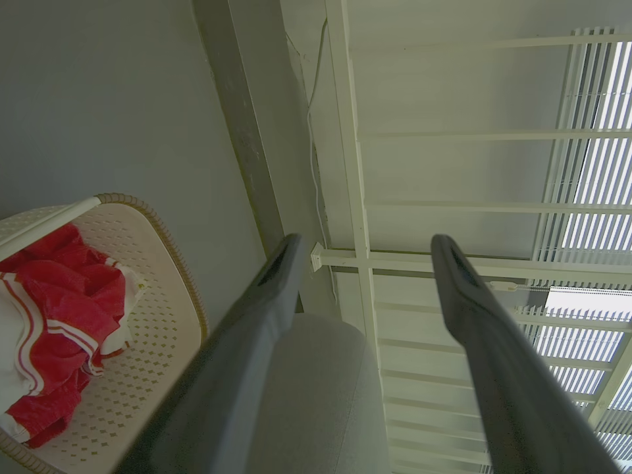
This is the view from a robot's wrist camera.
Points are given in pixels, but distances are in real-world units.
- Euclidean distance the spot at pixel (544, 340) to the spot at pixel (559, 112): 74.8 cm
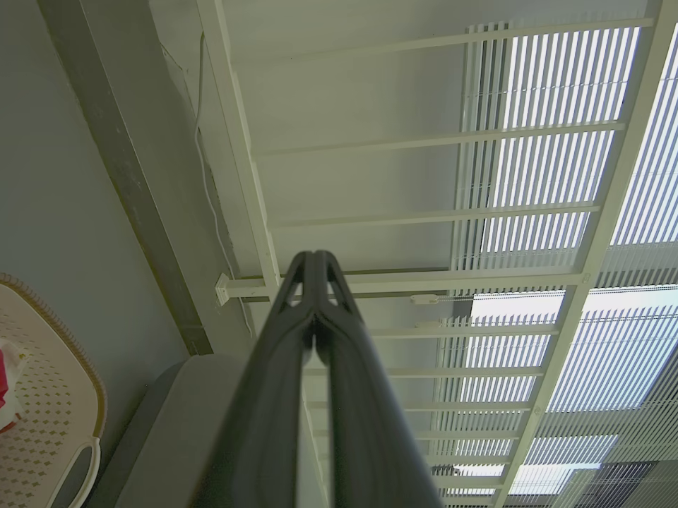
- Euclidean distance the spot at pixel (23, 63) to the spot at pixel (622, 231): 143.3 cm
